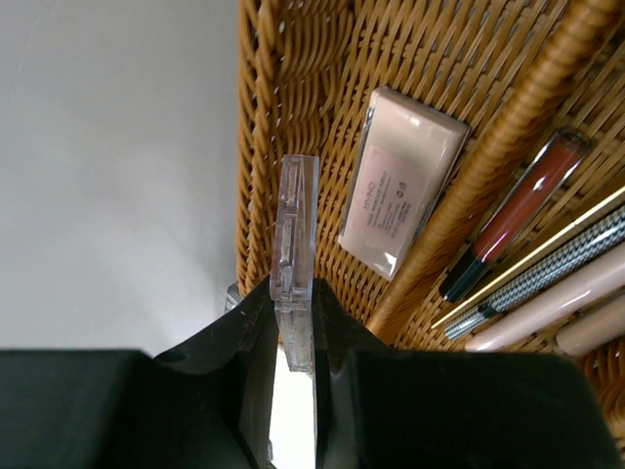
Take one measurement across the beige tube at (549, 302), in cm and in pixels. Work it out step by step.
Physical size ≈ 1.4 cm
Edges: (543, 293), (559, 319)
Apparent size = √((559 - 543)² + (319 - 293)²) = 31 px
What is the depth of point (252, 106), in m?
0.173
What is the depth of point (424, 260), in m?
0.147
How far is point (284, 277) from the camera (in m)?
0.116
